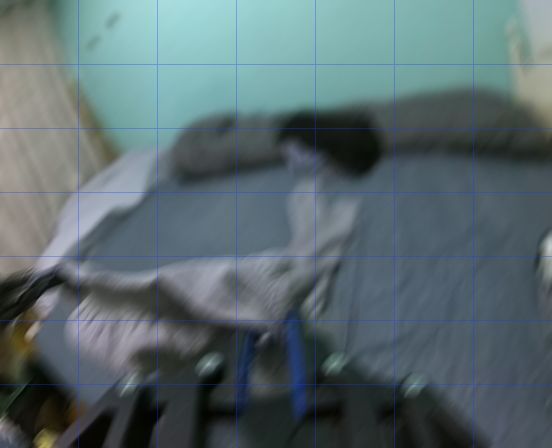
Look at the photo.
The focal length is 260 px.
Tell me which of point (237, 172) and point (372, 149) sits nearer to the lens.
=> Point (372, 149).
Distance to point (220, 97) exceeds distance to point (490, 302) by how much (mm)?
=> About 957 millimeters.
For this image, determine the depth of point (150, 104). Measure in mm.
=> About 1458 millimeters.
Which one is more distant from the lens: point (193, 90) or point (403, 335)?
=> Point (193, 90).
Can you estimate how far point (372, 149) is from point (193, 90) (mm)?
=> About 1080 millimeters.
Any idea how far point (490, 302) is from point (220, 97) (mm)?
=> About 1481 millimeters.
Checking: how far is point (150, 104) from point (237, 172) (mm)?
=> About 931 millimeters.
